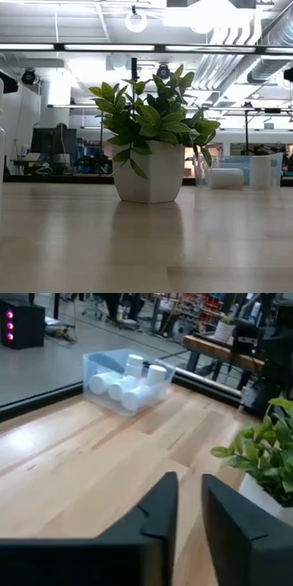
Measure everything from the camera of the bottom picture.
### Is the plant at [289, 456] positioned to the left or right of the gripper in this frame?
Right

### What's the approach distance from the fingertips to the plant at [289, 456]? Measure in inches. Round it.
6 inches

